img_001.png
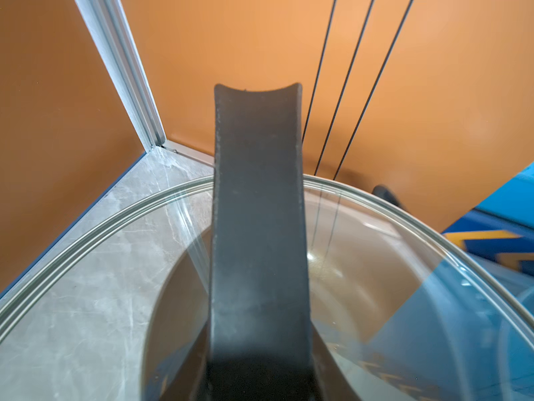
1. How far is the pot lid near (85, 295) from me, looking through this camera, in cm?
31.5
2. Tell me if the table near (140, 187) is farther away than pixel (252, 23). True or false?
True.
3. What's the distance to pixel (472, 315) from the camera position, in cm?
14.4
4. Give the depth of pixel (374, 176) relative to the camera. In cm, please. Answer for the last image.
38.4
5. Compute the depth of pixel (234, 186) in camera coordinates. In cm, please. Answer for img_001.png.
8.0
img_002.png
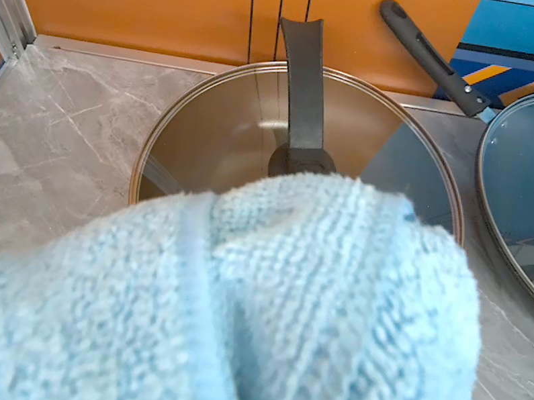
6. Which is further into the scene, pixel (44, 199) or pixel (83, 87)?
pixel (83, 87)
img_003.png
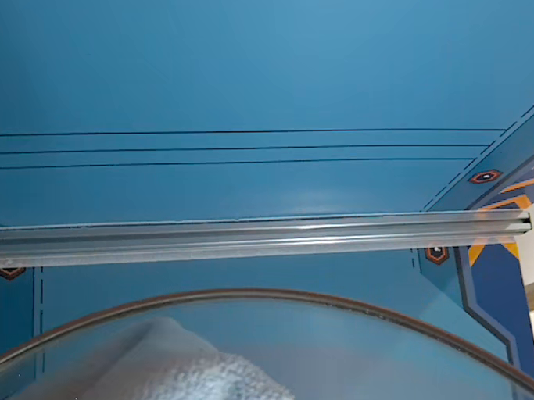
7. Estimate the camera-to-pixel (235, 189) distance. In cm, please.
71.9
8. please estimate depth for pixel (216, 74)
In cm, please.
48.4
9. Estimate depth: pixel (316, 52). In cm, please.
46.9
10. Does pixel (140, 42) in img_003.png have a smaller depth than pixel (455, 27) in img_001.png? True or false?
False.
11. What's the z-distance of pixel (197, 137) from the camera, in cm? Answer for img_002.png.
48.5
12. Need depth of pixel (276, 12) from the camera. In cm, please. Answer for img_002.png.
56.9
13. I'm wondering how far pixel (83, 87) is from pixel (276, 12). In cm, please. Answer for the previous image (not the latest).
27.1
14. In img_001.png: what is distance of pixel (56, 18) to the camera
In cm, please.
29.6
